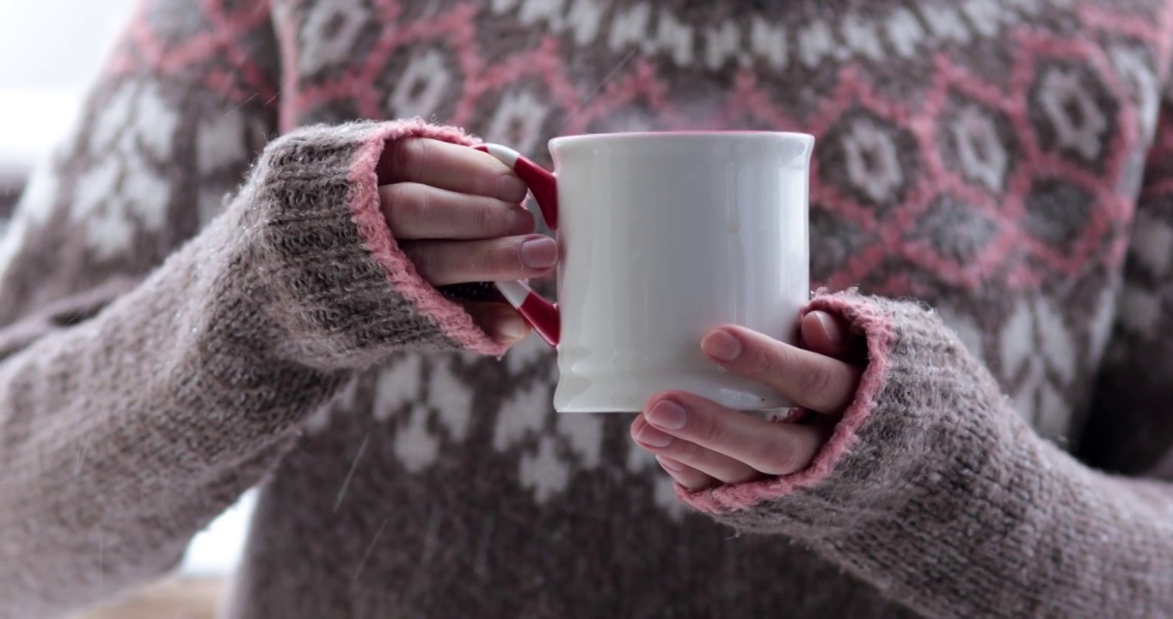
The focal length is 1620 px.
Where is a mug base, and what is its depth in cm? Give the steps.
Position in the image: (653, 386)
Edge pixels: (554, 393), (793, 405)
Apparent size = √((793 - 554)² + (405 - 393)²) = 239 px
Real size ≈ 7.9 cm
Depth = focal length × real size / apparent size = 1620 × 7.9 / 239 = 53.5 cm
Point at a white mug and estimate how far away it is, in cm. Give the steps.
Position in the image: (666, 258)
Edge pixels: (554, 394), (802, 134)
Apparent size = √((802 - 554)² + (394 - 134)²) = 359 px
Real size ≈ 11.8 cm
Depth = focal length × real size / apparent size = 1620 × 11.8 / 359 = 53.2 cm
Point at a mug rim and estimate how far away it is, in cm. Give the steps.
Position in the image: (677, 136)
Edge pixels: (550, 138), (811, 134)
Apparent size = √((811 - 550)² + (138 - 134)²) = 261 px
Real size ≈ 8.5 cm
Depth = focal length × real size / apparent size = 1620 × 8.5 / 261 = 52.8 cm
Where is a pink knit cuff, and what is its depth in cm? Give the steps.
Position in the image: (387, 242)
Edge pixels: (371, 131), (472, 351)
Apparent size = √((472 - 371)² + (351 - 131)²) = 242 px
Real size ≈ 7.9 cm
Depth = focal length × real size / apparent size = 1620 × 7.9 / 242 = 52.9 cm
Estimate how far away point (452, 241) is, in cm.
53.7
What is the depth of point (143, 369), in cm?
66.1
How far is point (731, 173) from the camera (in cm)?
52.3
